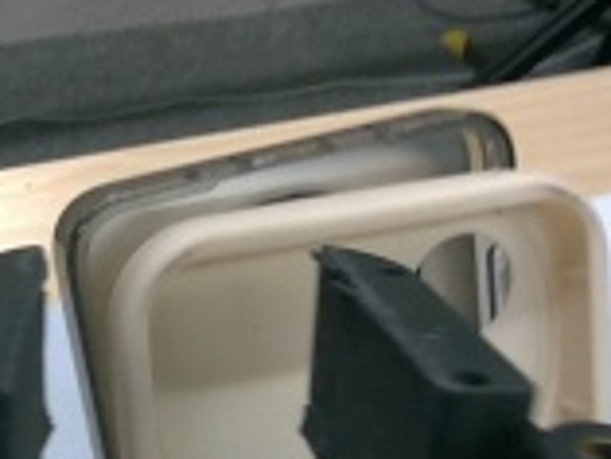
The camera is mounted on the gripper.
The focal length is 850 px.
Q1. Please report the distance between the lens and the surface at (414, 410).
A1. Around 79 mm

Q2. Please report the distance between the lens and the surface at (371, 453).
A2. Around 88 mm

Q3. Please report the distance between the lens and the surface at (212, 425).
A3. Around 135 mm

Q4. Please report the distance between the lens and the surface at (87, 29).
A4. Around 1606 mm

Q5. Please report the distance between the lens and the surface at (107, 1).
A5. Around 1683 mm

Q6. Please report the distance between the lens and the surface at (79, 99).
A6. Around 1448 mm

